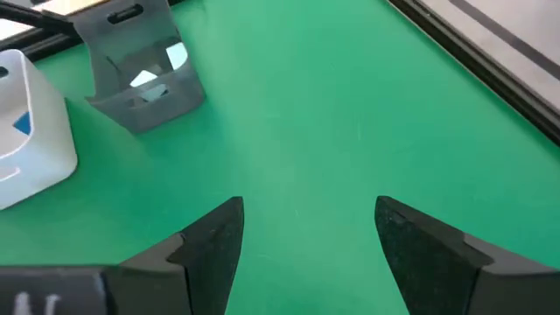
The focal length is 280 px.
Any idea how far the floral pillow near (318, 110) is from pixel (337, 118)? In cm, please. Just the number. not in frame
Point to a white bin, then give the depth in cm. (31, 139), 30.9 centimetres
